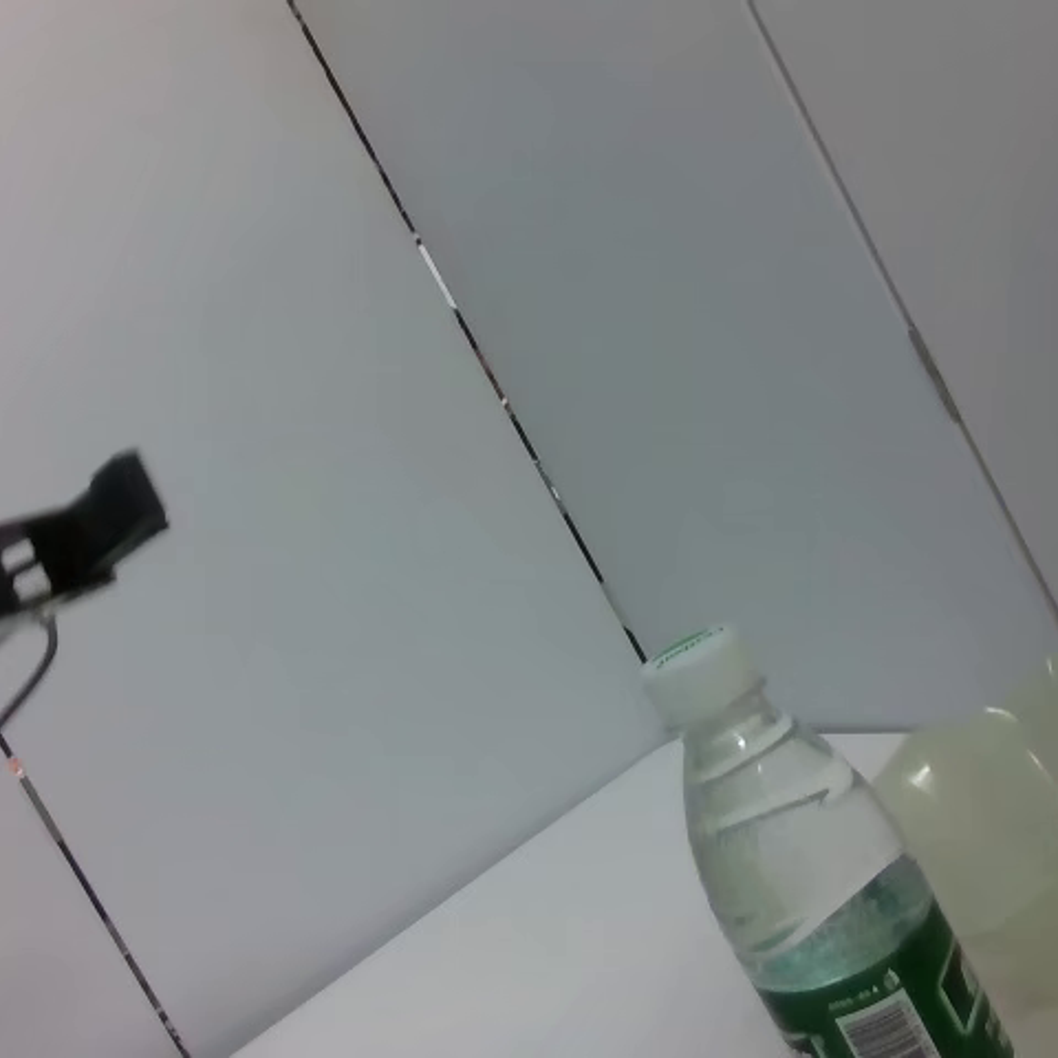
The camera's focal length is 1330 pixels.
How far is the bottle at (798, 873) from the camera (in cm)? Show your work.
Physical size ≈ 5.7 cm
Edge pixels: (717, 916), (891, 826)
Size in pixels = √((891 - 717)² + (916 - 826)²) = 196 px
Depth = focal length × physical size / size in pixels = 1330 × 5.7 / 196 = 38.7 cm
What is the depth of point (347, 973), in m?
0.86
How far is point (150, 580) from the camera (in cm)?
86.2
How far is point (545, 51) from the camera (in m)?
0.73
